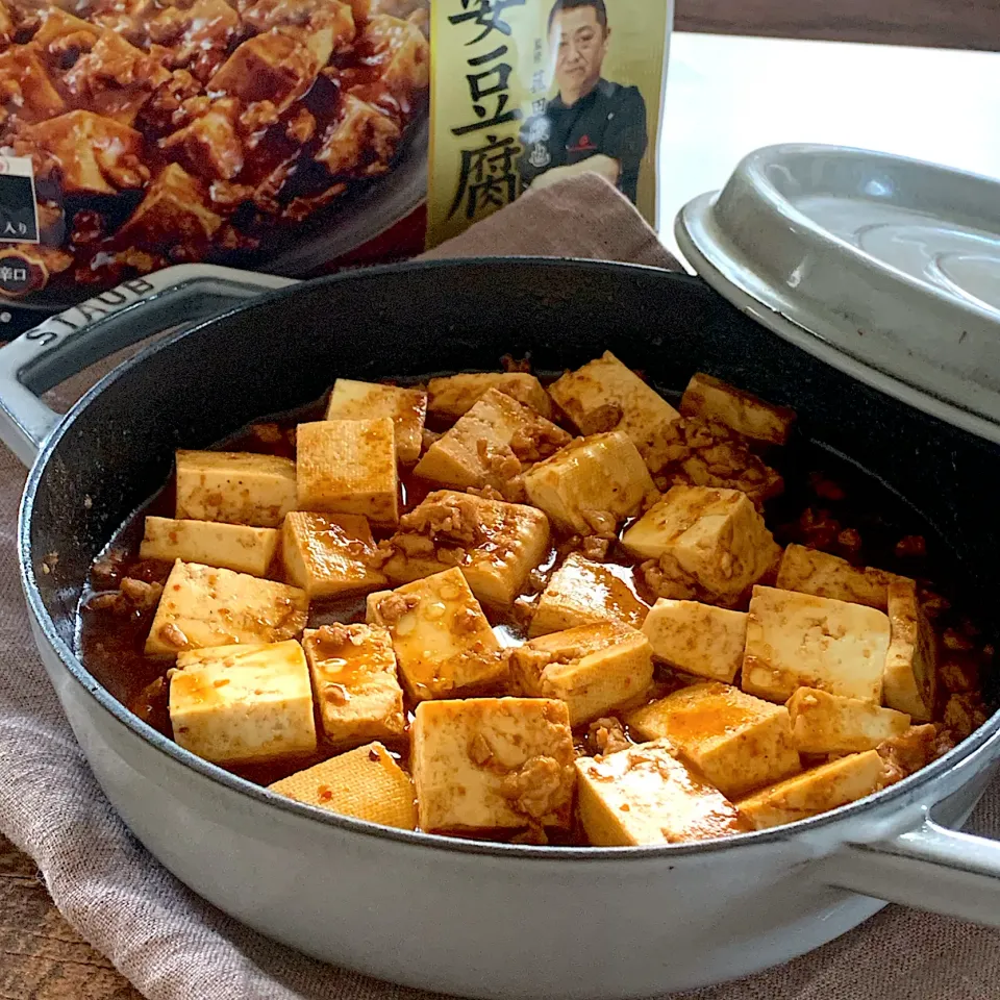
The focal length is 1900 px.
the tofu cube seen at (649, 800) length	0.04 m
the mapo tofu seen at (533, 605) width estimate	0.21 m
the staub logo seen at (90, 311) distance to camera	0.50 m
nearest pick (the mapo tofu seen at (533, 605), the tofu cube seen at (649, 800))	the tofu cube
